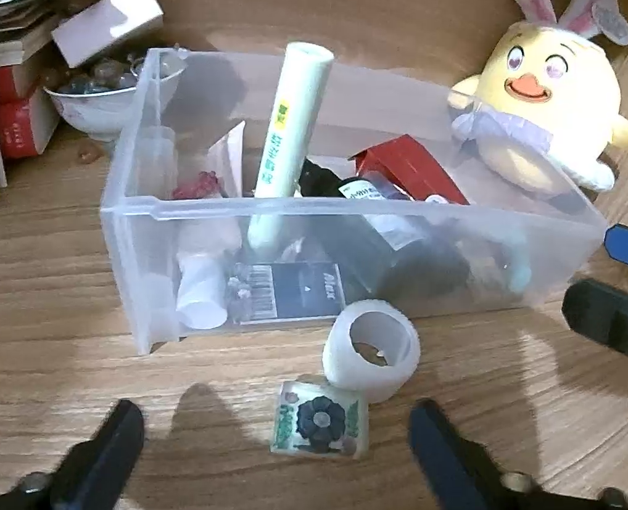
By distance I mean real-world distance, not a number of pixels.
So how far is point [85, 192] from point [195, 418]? 16.2 centimetres
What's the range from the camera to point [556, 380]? 18.5 centimetres
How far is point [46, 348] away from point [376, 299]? 14.9 centimetres
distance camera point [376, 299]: 16.7 centimetres
